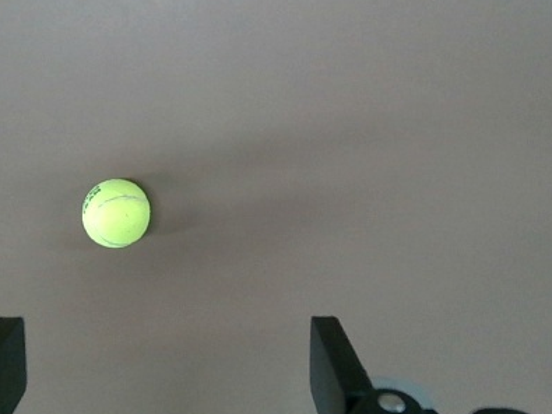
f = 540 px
Input: left/right distance from the fingertips to the yellow-green tennis ball
Output: left: 7.0 cm
Input: how much further forward from the gripper tips to the yellow-green tennis ball
Output: approx. 33.7 cm
